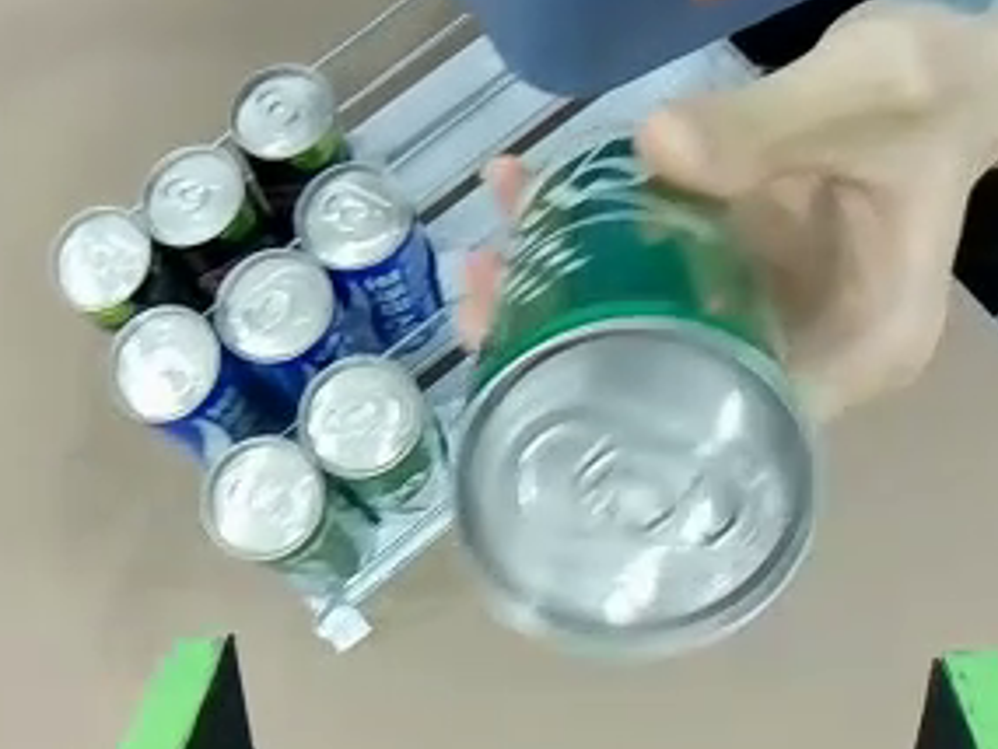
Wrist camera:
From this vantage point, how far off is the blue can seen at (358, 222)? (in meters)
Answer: 0.553 meters
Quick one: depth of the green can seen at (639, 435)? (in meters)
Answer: 0.214 meters
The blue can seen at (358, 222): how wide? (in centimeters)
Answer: 4.5 centimeters
